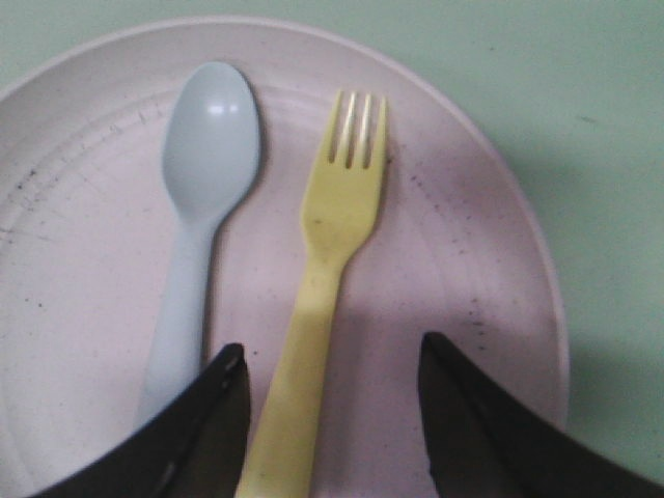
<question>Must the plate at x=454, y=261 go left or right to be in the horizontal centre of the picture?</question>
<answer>left</answer>
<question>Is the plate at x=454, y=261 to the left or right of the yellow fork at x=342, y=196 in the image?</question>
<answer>right</answer>
